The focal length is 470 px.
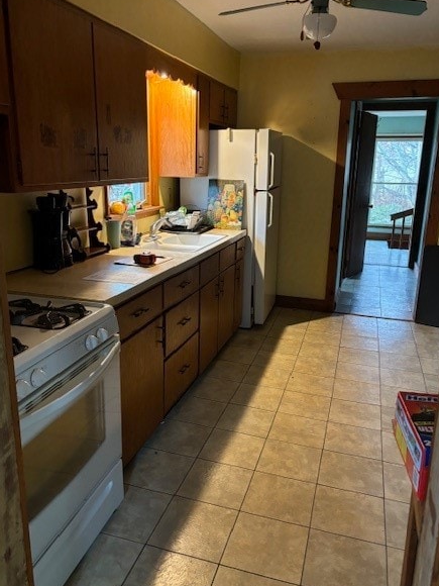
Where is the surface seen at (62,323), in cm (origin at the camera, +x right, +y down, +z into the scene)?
(-54, 11, 162)

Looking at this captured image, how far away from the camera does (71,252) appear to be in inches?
99.7

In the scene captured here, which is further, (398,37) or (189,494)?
(398,37)

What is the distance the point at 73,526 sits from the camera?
165cm

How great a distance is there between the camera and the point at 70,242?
2562mm

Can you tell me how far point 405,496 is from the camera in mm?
2190

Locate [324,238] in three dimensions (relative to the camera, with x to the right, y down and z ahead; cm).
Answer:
(104, -53, 468)

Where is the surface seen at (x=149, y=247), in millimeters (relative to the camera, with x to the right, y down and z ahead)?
(-483, -318, 3276)

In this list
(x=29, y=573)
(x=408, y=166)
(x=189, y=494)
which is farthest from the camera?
(x=408, y=166)

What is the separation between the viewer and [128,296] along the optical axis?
2.07 m

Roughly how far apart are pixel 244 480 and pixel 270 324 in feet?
7.38

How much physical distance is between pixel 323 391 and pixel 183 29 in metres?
2.61

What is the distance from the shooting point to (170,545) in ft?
6.14

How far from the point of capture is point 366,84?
13.8 ft

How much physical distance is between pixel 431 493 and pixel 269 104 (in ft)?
14.0

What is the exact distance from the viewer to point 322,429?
271cm

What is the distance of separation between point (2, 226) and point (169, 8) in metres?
1.80

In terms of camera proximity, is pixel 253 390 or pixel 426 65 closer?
pixel 253 390

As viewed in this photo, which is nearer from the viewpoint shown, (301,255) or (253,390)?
(253,390)

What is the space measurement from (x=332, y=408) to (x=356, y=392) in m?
0.31

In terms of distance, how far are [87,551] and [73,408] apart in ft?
2.07

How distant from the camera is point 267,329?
427 centimetres

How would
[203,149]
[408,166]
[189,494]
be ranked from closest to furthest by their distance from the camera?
[189,494] < [203,149] < [408,166]
